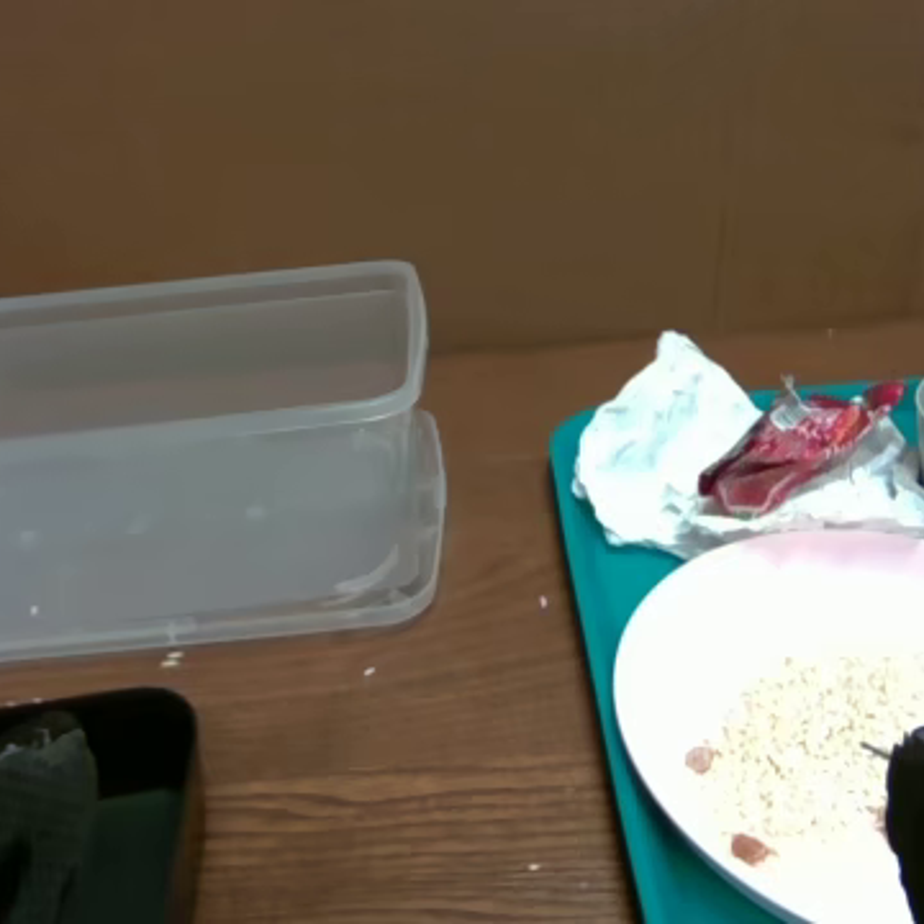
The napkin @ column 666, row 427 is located 35.4 cm from the end effector's fingertips.
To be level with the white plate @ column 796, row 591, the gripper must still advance 21.0 cm.
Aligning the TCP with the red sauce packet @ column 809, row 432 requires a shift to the right.
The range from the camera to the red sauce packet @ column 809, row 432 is 41.3 cm.
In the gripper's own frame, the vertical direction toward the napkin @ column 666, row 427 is down.
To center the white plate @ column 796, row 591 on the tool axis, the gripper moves 12.2 cm to the right and 12.2 cm down.
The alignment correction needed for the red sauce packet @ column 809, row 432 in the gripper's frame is 15.6 cm to the right and 9.5 cm down.
